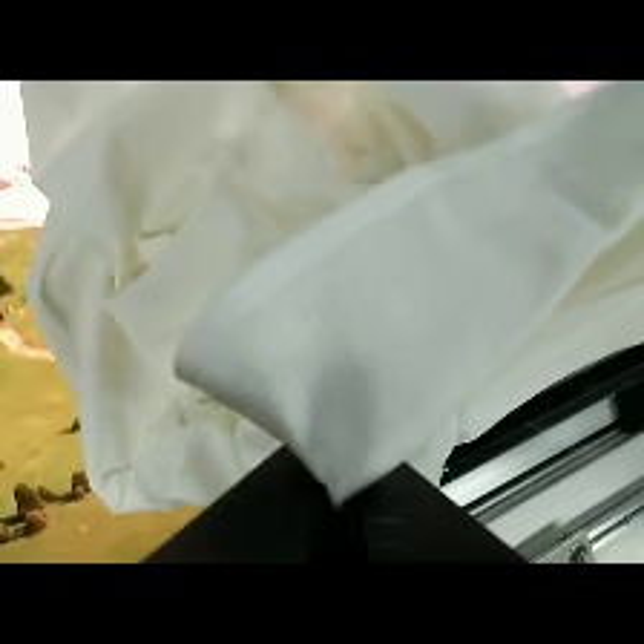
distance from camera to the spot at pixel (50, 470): 403 millimeters
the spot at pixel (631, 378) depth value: 606 millimeters
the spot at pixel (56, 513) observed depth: 405 millimeters
